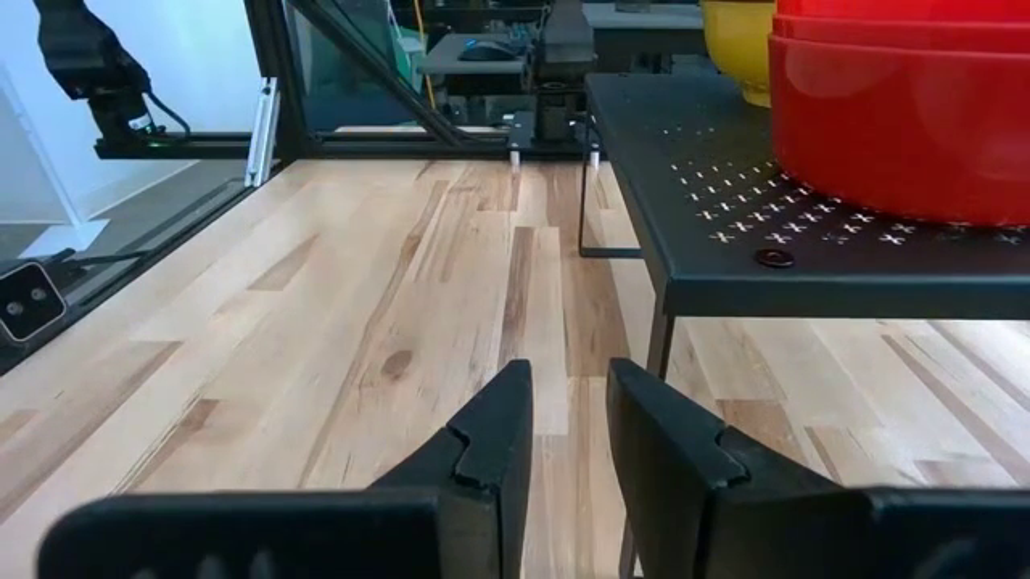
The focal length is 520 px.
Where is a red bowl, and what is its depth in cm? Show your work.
Pixel: (903, 121)
Endpoints: (893, 213), (905, 51)
Apparent span = sqrt((905 - 893)^2 + (213 - 51)^2) = 162 px
Physical span ≈ 4.6 cm
Distance from the camera = focal length * physical span / apparent span = 520 * 4.6 / 162 = 14.8 cm
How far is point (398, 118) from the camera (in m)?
0.832
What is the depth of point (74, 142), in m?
2.245
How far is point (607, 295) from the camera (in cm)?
41.8
